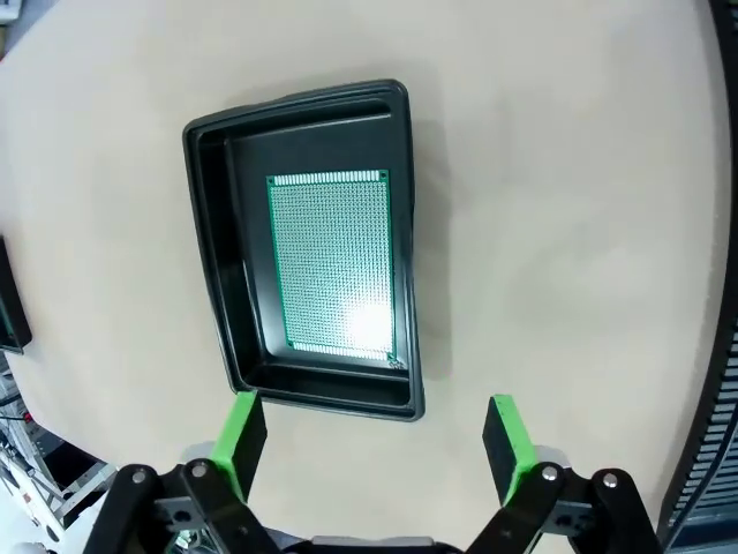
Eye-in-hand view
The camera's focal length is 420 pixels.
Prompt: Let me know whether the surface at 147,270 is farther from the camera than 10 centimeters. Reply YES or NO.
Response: YES.

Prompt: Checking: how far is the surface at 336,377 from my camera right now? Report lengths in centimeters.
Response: Around 27.5 centimeters.

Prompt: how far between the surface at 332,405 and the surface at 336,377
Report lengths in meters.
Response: Around 0.024 meters.

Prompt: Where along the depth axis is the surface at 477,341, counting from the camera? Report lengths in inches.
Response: Around 9.5 inches.

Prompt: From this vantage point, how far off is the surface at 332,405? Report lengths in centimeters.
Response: Around 25.5 centimeters.

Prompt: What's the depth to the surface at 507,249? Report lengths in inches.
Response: Around 8.6 inches.

